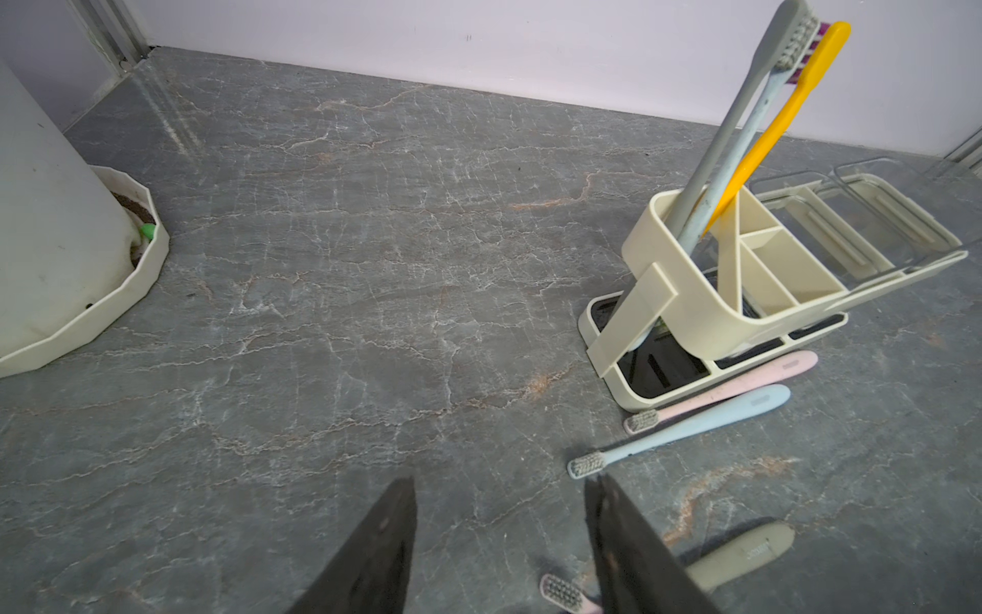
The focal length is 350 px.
Q: What's the approach distance from the fingertips to the toothbrush near (793, 363)? (Unit: millimetres)
A: 158 mm forward.
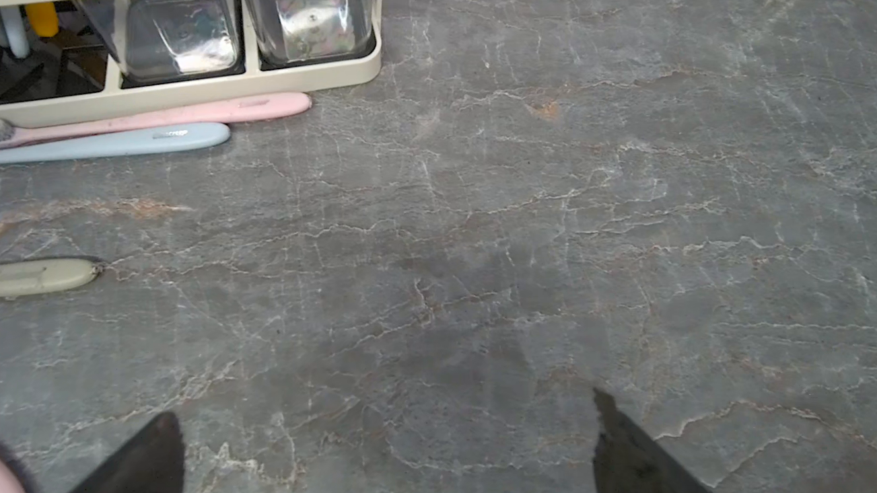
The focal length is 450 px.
Q: What's the approach distance from the fingertips to the beige toothbrush near (44, 276)? (Unit: millimetres)
A: 114 mm forward.
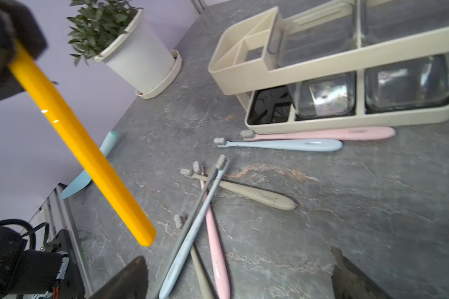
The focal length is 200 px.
Q: What's the approach distance from the fingertips to the pink toothbrush near (366, 132)? (Unit: millimetres)
A: 142 mm forward.
